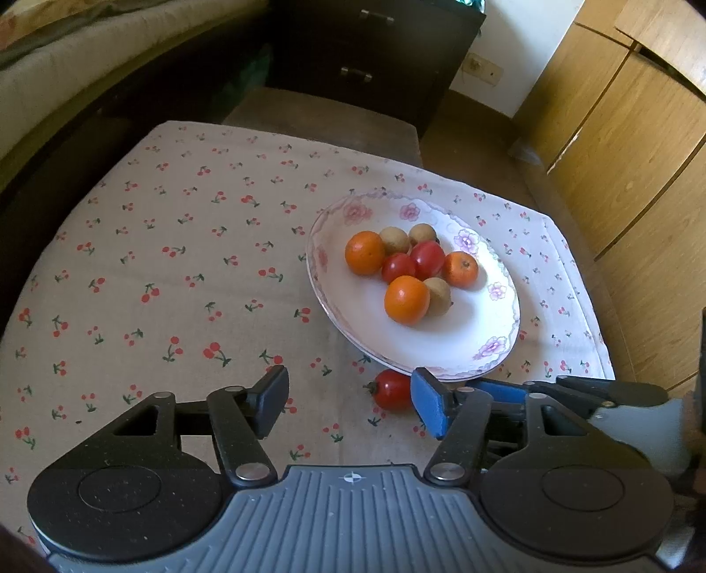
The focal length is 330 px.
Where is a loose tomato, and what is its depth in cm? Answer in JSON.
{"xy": [391, 390], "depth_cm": 19.9}
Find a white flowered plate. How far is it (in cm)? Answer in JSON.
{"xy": [486, 326], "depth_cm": 26.2}
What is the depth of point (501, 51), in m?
0.953
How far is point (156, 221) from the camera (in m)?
0.240
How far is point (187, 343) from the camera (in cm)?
19.7
